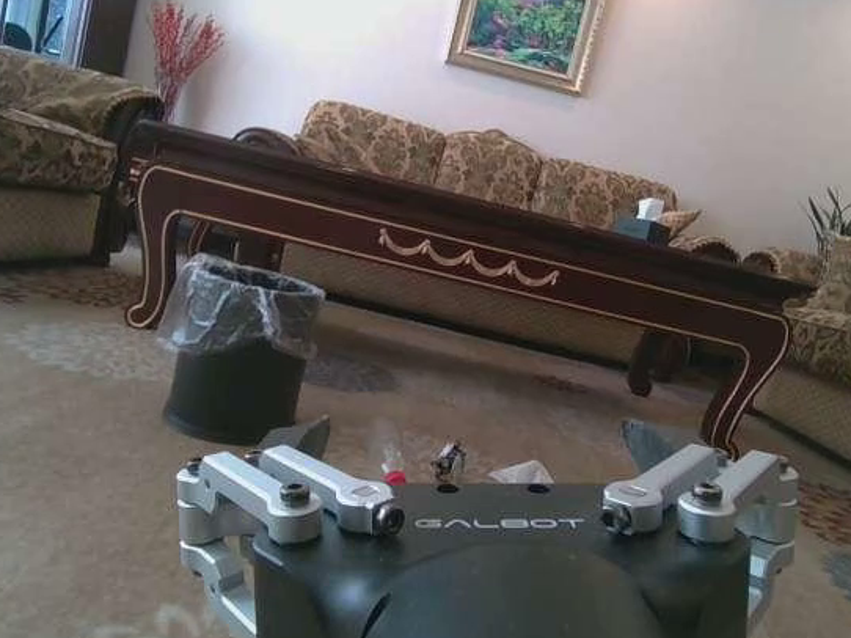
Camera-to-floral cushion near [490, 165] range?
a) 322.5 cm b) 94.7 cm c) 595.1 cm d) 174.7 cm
a
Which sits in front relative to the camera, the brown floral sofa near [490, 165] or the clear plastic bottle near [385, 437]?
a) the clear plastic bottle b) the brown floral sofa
a
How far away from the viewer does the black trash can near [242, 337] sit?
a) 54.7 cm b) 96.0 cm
b
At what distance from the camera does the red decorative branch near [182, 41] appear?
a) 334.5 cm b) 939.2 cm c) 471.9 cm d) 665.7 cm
a
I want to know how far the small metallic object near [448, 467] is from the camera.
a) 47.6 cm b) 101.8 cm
b
